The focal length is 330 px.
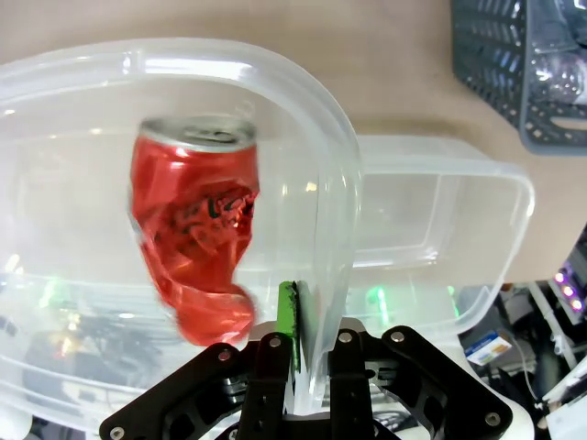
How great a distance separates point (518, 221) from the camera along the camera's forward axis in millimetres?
243

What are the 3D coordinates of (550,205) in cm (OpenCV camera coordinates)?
(34.3, -2.7, 34.8)

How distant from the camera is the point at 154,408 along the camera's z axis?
0.08 m

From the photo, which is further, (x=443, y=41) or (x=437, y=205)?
(x=437, y=205)

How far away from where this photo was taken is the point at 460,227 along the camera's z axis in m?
0.37

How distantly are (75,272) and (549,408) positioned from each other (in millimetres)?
1843

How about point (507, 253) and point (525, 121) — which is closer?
point (525, 121)

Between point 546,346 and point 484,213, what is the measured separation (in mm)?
1497

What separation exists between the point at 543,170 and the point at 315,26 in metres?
0.31

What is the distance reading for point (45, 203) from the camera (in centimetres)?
31.2

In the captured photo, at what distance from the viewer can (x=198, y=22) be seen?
24.0 centimetres

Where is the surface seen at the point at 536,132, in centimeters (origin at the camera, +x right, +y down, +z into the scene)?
(17.2, -6.7, 18.5)

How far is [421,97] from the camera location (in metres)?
0.28

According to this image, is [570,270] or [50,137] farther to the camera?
[570,270]

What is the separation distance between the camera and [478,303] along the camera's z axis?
1.074ft

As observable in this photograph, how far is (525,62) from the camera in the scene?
14.7cm

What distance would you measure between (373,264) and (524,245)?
227 millimetres
